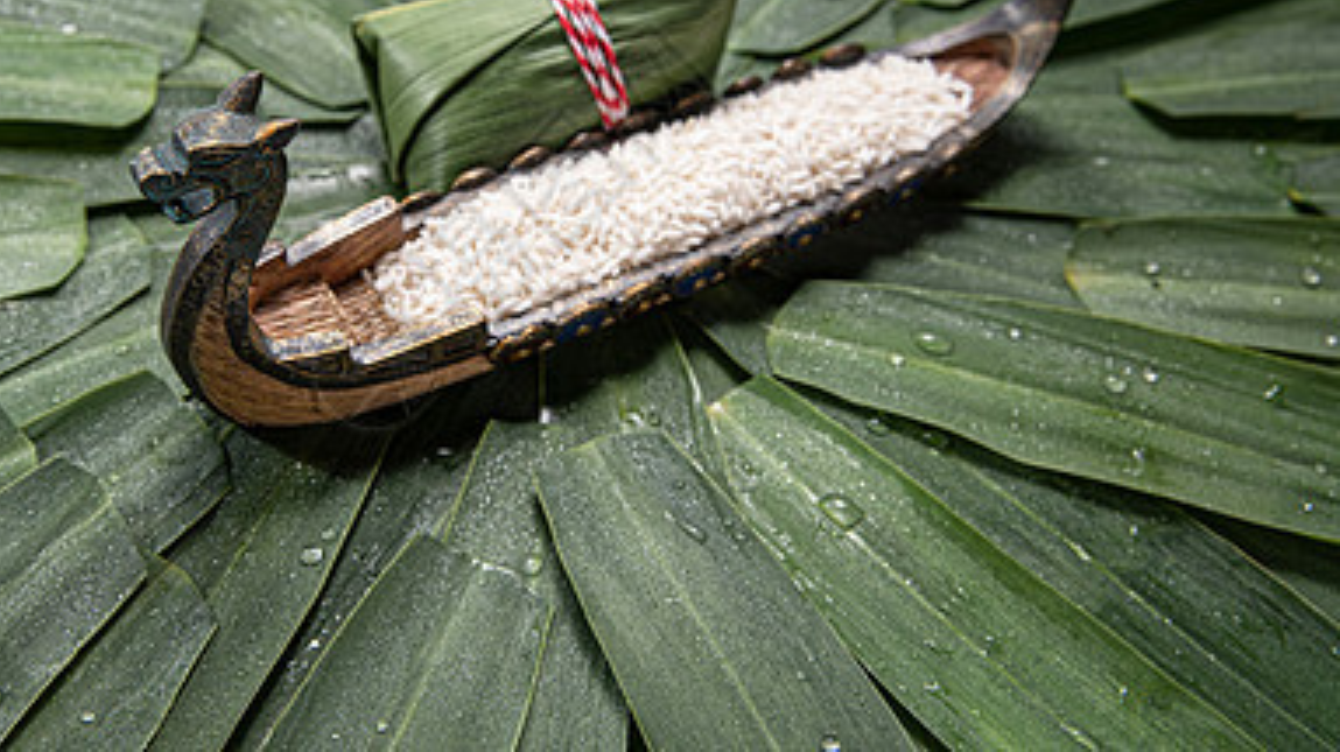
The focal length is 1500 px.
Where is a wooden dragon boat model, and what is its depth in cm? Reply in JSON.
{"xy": [337, 309], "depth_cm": 36.2}
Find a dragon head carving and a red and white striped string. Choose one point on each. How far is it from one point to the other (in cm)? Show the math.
Dragon head carving: at (215, 155), depth ≈ 31.6 cm
Red and white striped string: at (586, 36), depth ≈ 40.6 cm
Difference in the image plane ≈ 9.0 cm
Depth difference = 40.6 − 31.6 = 9.0 cm
Total distance = √(difference in the image plane² + depth difference²) = √(9.0² + 9.0²) = 12.7 cm
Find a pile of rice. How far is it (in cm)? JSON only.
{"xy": [666, 190], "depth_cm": 38.7}
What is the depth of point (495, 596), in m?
0.340
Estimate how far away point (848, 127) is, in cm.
40.4
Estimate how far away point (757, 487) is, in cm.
36.2
